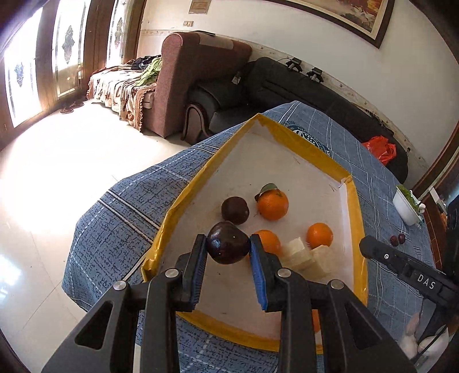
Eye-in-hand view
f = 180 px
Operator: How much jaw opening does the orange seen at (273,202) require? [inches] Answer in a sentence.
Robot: The real-world width of the orange seen at (273,202) is close to 1.4 in.
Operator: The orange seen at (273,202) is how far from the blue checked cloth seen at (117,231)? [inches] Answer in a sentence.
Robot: The distance from the blue checked cloth seen at (117,231) to the orange seen at (273,202) is 6.3 in.
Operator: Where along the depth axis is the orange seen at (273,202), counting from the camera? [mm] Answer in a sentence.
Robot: The estimated depth of the orange seen at (273,202) from the camera is 185 mm.
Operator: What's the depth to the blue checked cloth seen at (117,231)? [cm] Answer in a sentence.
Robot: The blue checked cloth seen at (117,231) sits 13.5 cm from the camera.
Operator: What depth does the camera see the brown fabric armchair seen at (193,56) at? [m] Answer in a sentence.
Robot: In camera coordinates, the brown fabric armchair seen at (193,56) has a depth of 0.916 m.
